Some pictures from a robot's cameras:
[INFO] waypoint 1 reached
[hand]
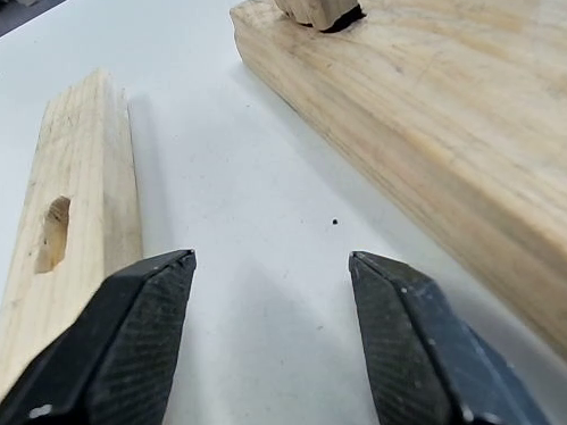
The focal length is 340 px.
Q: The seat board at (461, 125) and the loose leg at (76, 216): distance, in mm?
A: 117 millimetres
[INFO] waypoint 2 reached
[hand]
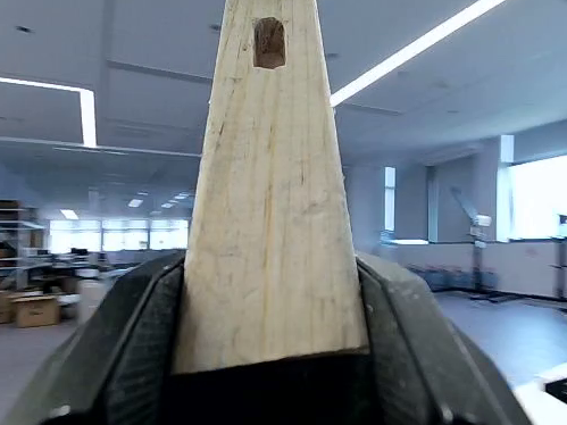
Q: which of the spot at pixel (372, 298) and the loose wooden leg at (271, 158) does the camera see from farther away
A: The loose wooden leg at (271, 158)
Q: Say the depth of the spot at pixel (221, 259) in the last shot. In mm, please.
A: 79 millimetres
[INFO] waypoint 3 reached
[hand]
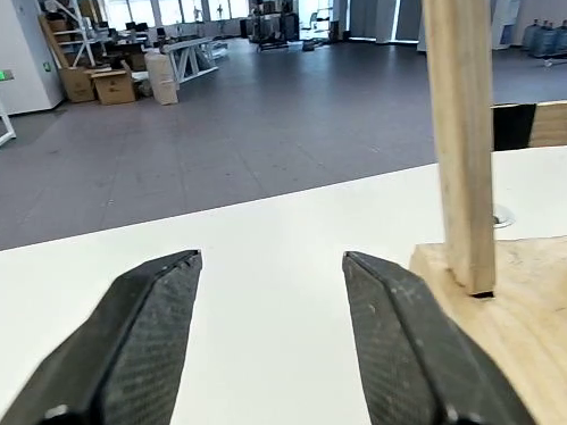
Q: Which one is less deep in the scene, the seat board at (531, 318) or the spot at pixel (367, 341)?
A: The spot at pixel (367, 341)
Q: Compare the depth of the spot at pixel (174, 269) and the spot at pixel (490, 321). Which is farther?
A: The spot at pixel (490, 321)
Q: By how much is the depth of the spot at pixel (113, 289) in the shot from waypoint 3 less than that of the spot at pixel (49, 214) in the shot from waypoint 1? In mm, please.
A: 51 millimetres
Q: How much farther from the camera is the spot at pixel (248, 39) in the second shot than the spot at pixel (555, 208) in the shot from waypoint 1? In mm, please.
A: 50 millimetres
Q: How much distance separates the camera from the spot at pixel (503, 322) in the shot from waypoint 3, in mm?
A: 176 millimetres
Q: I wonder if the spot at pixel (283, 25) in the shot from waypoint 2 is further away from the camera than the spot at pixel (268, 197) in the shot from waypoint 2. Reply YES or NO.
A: YES
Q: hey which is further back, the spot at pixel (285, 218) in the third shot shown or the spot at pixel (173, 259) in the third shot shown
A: The spot at pixel (285, 218) in the third shot shown
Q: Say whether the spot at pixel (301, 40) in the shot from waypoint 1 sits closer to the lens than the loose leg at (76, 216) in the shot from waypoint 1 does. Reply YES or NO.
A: NO
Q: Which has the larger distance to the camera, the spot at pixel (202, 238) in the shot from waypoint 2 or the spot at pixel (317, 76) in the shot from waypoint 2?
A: The spot at pixel (317, 76) in the shot from waypoint 2
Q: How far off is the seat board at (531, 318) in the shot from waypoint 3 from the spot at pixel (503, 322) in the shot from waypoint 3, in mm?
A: 16 millimetres
